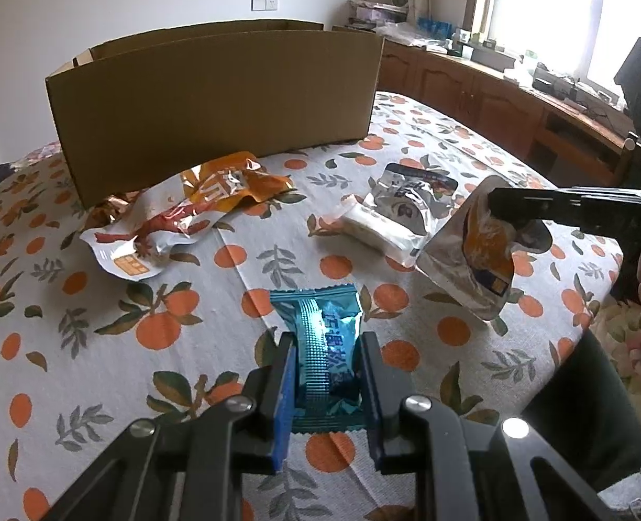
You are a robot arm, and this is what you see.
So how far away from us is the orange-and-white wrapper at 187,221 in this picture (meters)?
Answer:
About 0.202 m
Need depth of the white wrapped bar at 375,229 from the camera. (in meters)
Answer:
About 0.207 m
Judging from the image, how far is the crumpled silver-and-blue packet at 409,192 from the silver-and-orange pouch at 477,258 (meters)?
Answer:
About 0.075 m
